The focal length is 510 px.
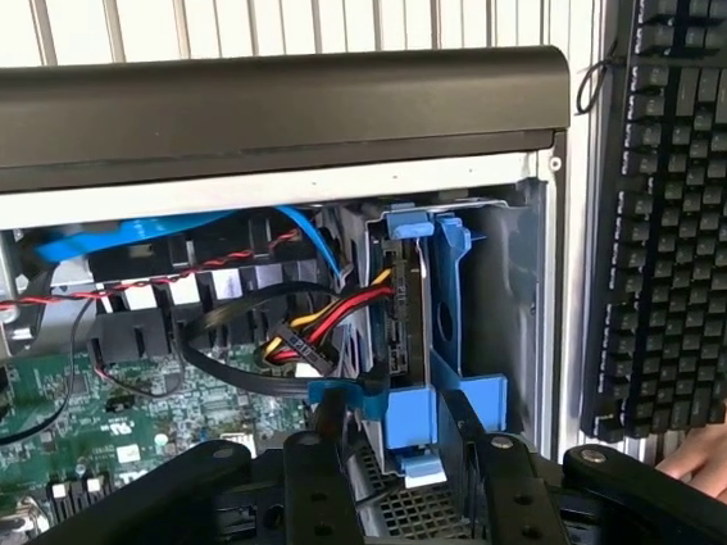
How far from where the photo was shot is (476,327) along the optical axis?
274 millimetres

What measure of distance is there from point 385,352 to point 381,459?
48mm

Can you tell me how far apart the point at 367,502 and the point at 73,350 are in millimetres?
206

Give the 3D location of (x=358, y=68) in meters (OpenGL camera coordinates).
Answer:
(-0.002, 0.069, -0.169)

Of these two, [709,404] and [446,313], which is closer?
[446,313]

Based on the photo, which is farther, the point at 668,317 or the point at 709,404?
the point at 709,404

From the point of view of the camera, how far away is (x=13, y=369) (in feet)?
1.018

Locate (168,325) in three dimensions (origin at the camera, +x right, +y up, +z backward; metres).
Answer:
(-0.097, -0.026, -0.250)

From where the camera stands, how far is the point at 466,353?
0.948 ft

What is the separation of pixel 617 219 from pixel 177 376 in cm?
32.9

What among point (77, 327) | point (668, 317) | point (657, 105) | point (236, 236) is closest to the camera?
point (236, 236)

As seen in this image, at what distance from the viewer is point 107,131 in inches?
6.06

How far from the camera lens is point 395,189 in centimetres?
17.7

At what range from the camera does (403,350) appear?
213 mm

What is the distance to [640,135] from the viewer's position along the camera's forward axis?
345mm

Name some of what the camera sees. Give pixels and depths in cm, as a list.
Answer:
- disk [408,323]: 21.0 cm
- keyboard [682,184]: 36.1 cm

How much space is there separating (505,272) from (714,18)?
0.258 meters

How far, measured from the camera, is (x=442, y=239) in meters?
0.238
